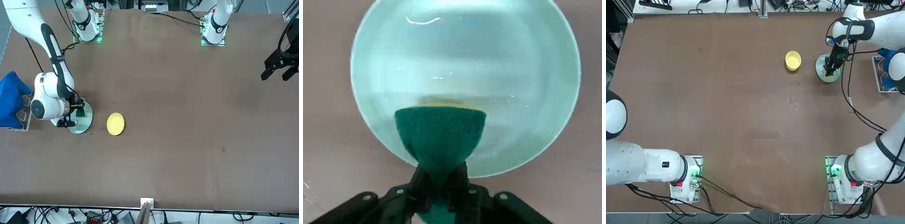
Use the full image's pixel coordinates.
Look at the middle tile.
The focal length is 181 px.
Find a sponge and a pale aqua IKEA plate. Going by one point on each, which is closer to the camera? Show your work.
Sponge: pixel (439, 135), depth ≈ 12.6 cm
Pale aqua IKEA plate: pixel (490, 60), depth ≈ 15.0 cm
Compare the depths: 12.6 < 15.0
Closer to the camera: sponge
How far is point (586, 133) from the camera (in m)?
0.176
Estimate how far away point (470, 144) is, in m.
0.131
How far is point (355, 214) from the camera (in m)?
0.084
